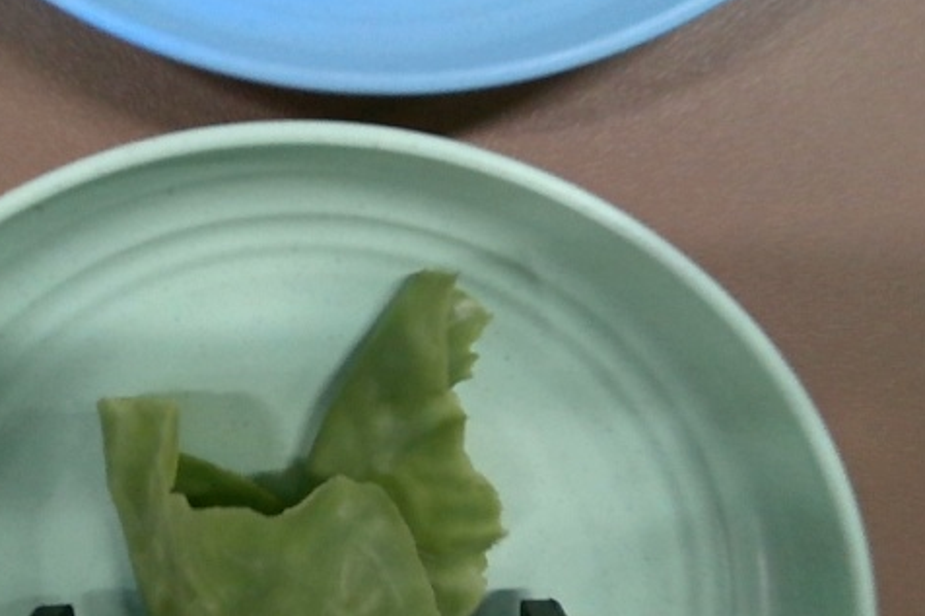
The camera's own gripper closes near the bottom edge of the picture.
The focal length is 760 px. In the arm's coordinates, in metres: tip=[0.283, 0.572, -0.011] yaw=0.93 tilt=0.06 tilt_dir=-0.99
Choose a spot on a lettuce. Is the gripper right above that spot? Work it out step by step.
Lettuce: at (309, 607)
Spot straight below the gripper: (301, 612)
Error right in the image ≈ 0.005 m
Error up in the image ≈ 0.023 m
Image right, in the arm's axes = (cos(yaw), sin(yaw)) = (cos(0.93), sin(0.93)) = (0.598, 0.802)
Image up, in the arm's axes = (-sin(yaw), cos(yaw)) = (-0.802, 0.598)
Move = error right × image right + error up × image up = 0.005 × (0.598, 0.802) + 0.023 × (-0.802, 0.598) = (-0.015, 0.018) m
Target = tip + move = (0.283, 0.572) + (-0.015, 0.018) = (0.268, 0.590) m
Distance to move = √((-0.015)² + 0.018²) = 0.023 m
Lined up (within 0.02 m)? 0.023 ≥ 0.02, so no
